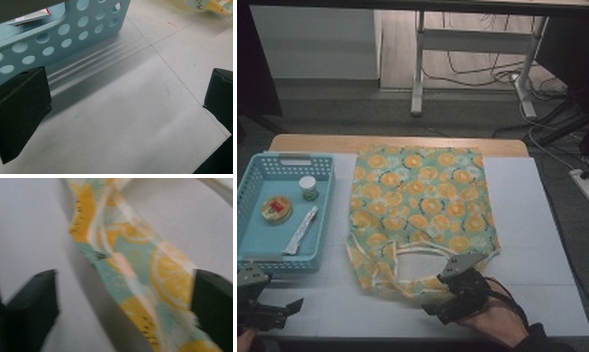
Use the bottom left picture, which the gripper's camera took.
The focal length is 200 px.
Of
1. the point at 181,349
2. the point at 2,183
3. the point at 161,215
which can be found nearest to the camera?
the point at 181,349

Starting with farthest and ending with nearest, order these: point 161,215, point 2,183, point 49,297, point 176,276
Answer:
point 2,183 > point 161,215 > point 176,276 > point 49,297

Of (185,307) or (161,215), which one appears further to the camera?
(161,215)

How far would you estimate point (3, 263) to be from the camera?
150 mm

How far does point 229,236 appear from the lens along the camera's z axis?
0.14 m

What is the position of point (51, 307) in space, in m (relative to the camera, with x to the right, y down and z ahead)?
(-0.028, 0.019, 0.083)

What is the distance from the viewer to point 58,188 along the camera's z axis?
18.0 centimetres

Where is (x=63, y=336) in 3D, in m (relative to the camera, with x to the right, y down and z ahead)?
(-0.034, 0.046, 0.122)

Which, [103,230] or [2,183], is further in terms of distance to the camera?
[2,183]

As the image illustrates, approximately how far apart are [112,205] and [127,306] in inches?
3.56

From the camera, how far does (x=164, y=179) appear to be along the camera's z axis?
16.9 cm

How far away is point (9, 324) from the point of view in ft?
0.19

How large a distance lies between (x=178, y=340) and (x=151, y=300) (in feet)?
0.09

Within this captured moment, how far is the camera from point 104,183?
0.450 ft

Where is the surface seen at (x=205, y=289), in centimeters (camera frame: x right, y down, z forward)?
(3.6, 1.0, 8.0)

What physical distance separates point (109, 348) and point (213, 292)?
0.07 m

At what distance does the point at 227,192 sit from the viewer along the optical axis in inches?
6.05

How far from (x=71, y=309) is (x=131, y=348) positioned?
4.6 centimetres

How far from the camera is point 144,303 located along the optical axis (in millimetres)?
88

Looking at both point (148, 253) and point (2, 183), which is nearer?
point (148, 253)

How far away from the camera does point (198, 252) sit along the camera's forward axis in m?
0.14

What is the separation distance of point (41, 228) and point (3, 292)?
0.193 feet

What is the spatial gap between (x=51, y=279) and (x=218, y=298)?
67 mm
